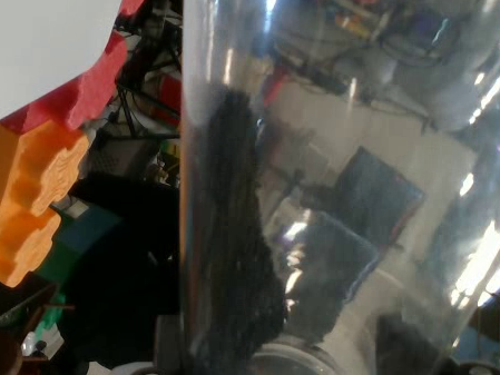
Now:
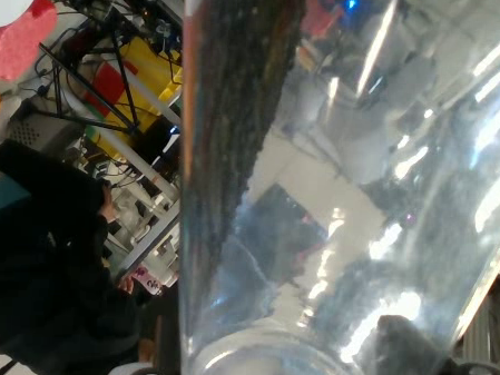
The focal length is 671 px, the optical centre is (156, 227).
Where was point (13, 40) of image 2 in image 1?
[93, 80]
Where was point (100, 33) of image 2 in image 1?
[157, 49]
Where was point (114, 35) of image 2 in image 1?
[170, 47]
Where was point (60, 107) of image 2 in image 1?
[133, 128]
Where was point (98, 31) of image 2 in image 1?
[155, 48]
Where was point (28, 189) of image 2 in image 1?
[119, 214]
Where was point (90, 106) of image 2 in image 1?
[160, 120]
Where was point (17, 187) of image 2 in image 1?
[108, 215]
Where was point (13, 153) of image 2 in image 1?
[98, 182]
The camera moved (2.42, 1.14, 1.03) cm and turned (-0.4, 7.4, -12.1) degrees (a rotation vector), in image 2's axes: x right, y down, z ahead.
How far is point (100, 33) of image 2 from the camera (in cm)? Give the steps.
Same point in image 1: (157, 49)
Lens distortion: small
With the camera's turn undone = (157, 49) rotated by (0.4, -7.4, 12.1) degrees = (109, 38)
Disparity in x = 109 - 100 = 9 px, too small to triangulate
Depth ≈ 225.4 cm
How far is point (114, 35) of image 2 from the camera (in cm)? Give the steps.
Same point in image 1: (170, 47)
Lens distortion: small
With the camera's turn undone = (170, 47) rotated by (0.4, -7.4, 12.1) degrees = (122, 39)
Disparity in x = 122 - 114 = 8 px, too small to triangulate
Depth ≈ 209.9 cm
